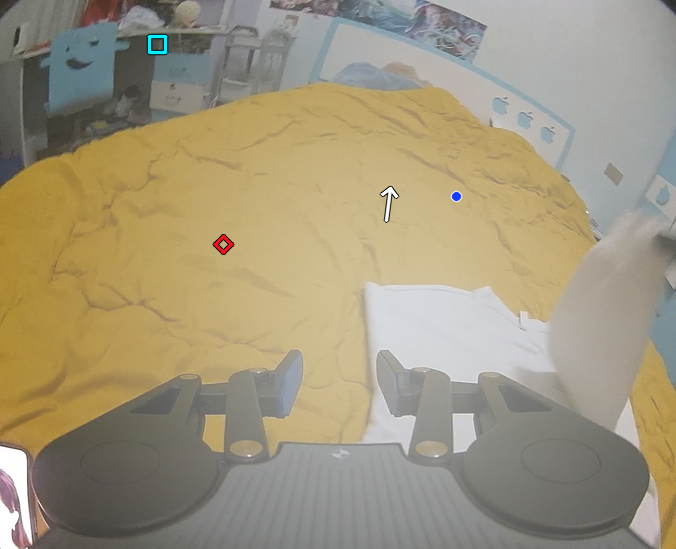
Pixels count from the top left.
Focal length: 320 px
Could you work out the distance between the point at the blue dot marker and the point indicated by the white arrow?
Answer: 22.7 centimetres
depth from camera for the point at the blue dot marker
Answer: 73.7 centimetres
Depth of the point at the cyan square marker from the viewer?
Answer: 126.3 centimetres
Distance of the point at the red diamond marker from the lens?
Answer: 34.1 centimetres
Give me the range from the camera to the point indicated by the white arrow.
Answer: 62.0 centimetres
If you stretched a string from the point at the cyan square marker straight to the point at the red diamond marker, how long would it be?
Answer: 196.2 centimetres
